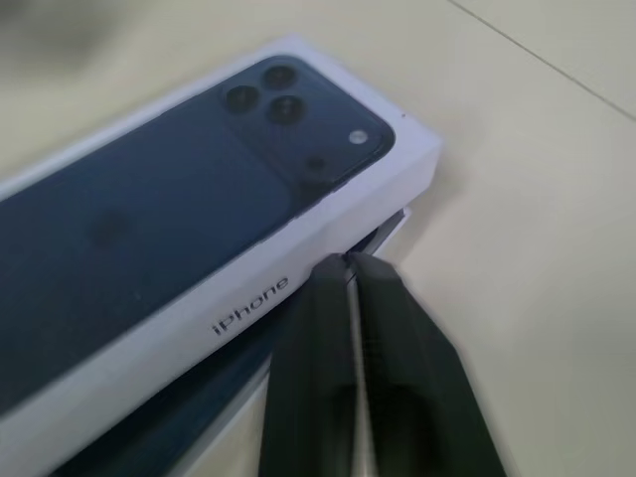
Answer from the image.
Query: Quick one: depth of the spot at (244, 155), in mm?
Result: 119
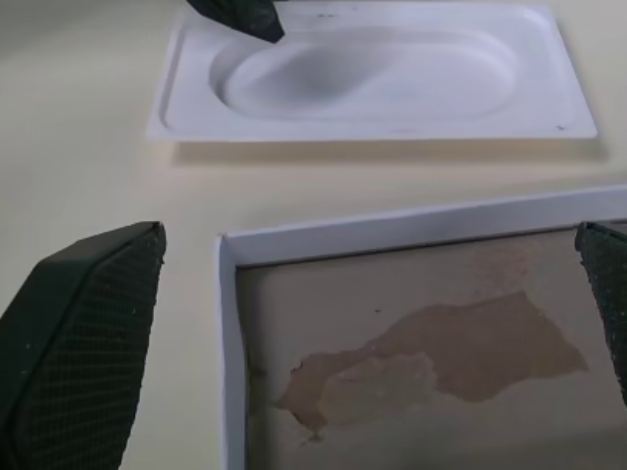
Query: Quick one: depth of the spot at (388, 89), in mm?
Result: 238
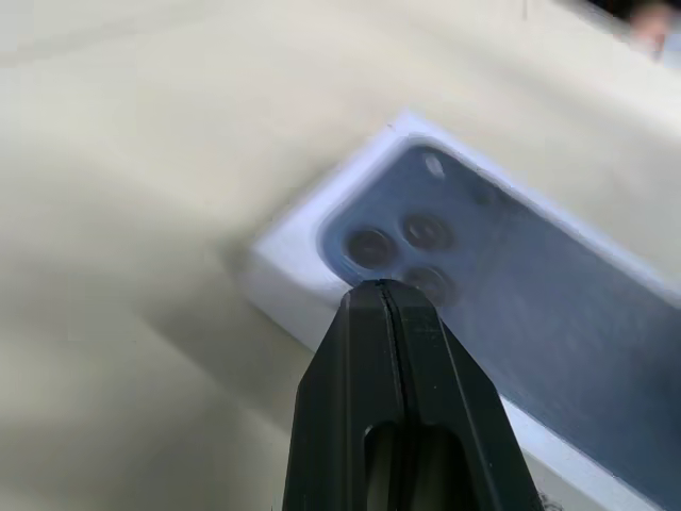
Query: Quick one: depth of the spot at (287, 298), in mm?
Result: 108
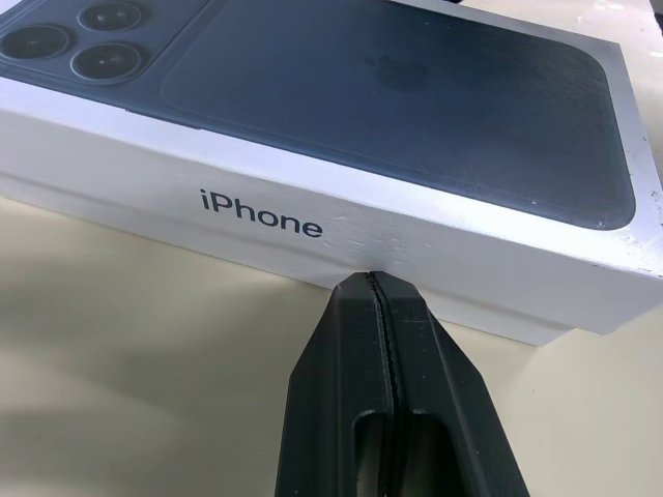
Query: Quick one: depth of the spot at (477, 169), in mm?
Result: 90
